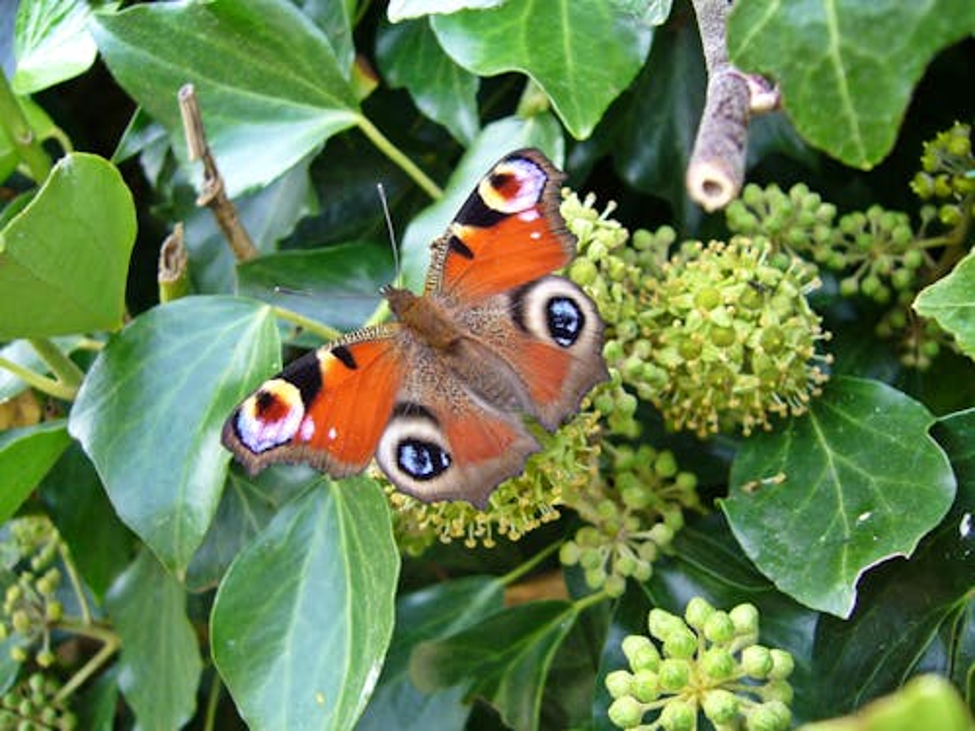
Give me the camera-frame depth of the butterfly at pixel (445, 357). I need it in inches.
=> Looking through the camera, the butterfly at pixel (445, 357) is about 10.8 inches away.
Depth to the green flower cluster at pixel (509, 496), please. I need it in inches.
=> From the lens, the green flower cluster at pixel (509, 496) is about 10.5 inches away.
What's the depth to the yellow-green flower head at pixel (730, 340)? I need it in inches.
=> The yellow-green flower head at pixel (730, 340) lies at roughly 10.6 inches from the camera.
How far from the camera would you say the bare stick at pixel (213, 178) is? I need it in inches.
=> The depth of the bare stick at pixel (213, 178) is 11.5 inches.
